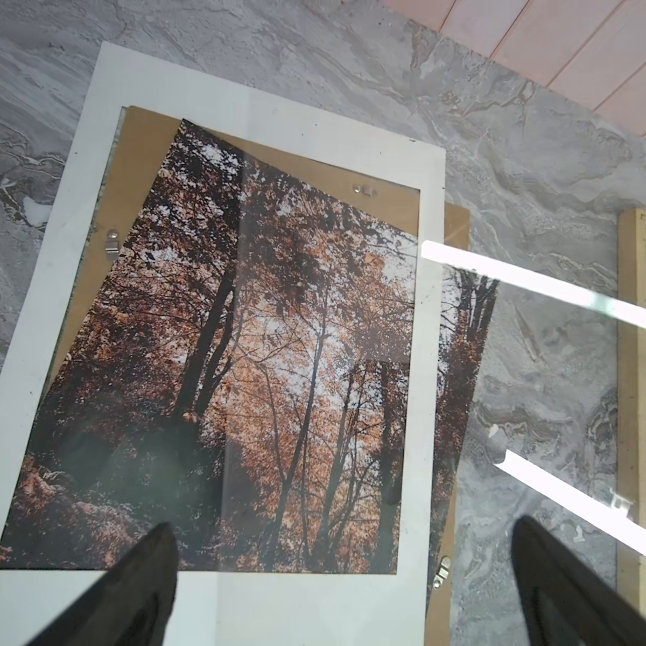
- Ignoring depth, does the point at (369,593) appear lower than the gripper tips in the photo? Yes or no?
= yes
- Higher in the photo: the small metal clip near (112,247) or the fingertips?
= the small metal clip near (112,247)
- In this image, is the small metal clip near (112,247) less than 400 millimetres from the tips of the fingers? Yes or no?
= yes
